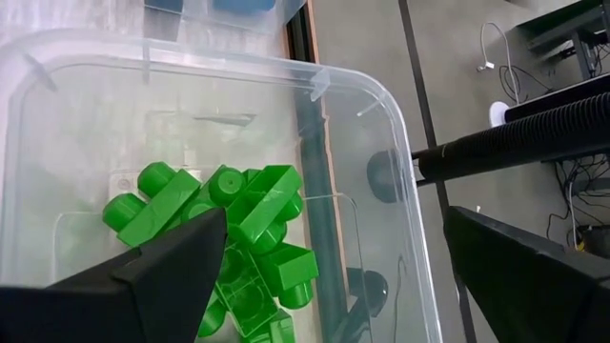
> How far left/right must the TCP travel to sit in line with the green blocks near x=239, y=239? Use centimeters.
5.0 centimeters left or so.
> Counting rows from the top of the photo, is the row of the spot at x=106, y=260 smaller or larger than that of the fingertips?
The row number is larger for the spot at x=106, y=260.
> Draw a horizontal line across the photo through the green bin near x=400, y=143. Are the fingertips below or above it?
In the photo, the fingertips are below the green bin near x=400, y=143.
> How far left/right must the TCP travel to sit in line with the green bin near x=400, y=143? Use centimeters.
4.8 centimeters right or so.
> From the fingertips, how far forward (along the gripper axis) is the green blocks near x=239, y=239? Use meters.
Around 0.077 meters forward.
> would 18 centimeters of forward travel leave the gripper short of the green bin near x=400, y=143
No.
